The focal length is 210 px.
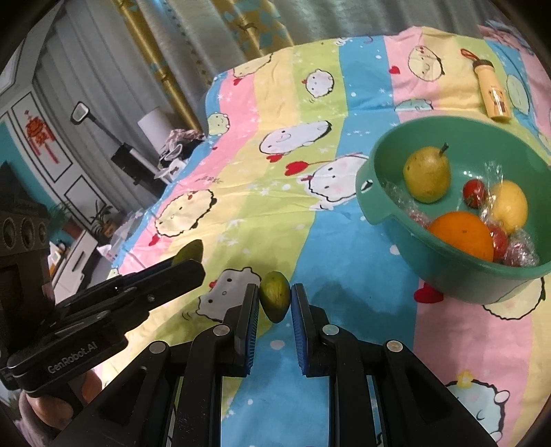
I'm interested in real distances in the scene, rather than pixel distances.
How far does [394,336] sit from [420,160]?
158 millimetres

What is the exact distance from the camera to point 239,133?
56.4cm

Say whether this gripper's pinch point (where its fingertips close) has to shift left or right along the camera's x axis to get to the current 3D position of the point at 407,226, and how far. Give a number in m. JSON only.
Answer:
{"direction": "right", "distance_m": 0.076}

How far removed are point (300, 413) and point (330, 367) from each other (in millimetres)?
94

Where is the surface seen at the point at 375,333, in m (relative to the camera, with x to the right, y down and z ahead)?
(0.076, 0.074, 0.134)

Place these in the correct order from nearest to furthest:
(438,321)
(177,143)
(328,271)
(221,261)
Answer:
(438,321) < (328,271) < (221,261) < (177,143)

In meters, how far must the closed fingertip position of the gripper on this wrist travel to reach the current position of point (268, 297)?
0.015

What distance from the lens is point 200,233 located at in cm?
32.0

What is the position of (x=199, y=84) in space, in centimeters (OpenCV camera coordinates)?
(-37.6, -76.5, 83.2)

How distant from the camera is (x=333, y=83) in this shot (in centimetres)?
40.6

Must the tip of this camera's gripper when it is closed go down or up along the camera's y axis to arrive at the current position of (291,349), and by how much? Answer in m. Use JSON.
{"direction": "down", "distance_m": 0.055}

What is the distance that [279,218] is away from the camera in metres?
0.269

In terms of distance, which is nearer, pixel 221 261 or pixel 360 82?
pixel 221 261

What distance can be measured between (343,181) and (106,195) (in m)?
2.496

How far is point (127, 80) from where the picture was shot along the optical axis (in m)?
0.834

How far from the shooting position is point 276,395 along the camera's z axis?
0.128 metres

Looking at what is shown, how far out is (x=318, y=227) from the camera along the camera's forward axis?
0.766 feet

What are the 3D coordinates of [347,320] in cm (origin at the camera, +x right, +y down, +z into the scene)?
(5.9, 6.8, 15.2)

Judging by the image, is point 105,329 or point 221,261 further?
point 221,261

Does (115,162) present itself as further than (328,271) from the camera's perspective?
Yes

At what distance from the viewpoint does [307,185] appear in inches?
11.52

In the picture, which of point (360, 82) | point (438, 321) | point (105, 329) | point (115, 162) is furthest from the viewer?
point (115, 162)

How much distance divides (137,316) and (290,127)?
1.667 ft

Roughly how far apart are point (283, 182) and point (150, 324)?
283mm

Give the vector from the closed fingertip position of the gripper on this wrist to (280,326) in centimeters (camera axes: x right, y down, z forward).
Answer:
(0.5, 4.3, 4.4)

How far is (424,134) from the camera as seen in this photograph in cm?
17.4

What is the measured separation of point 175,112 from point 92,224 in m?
1.613
